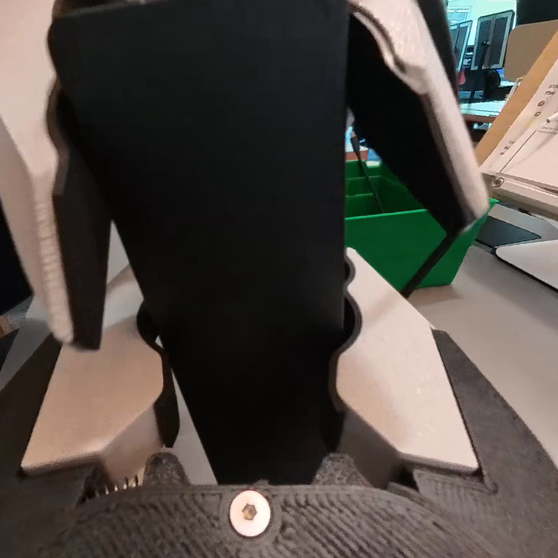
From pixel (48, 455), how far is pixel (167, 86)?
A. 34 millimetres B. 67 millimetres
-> B
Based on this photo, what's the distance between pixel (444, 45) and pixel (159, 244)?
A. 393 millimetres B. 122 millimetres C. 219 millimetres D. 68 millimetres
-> D
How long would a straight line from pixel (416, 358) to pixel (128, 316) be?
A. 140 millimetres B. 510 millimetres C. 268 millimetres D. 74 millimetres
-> D
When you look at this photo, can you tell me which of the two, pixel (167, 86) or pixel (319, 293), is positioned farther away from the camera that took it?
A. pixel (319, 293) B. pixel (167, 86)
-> A
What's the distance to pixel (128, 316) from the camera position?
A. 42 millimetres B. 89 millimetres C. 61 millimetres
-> B
